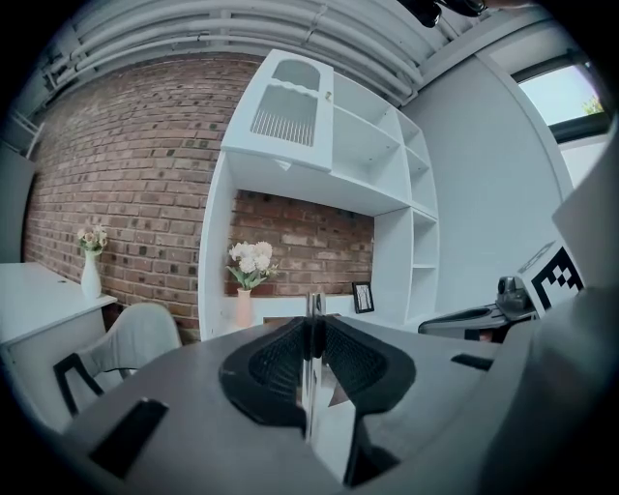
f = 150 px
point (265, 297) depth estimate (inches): 24
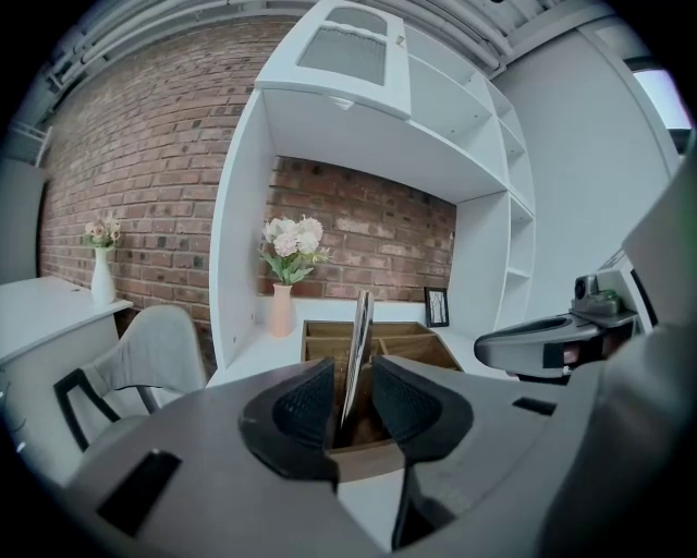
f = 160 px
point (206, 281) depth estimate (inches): 18
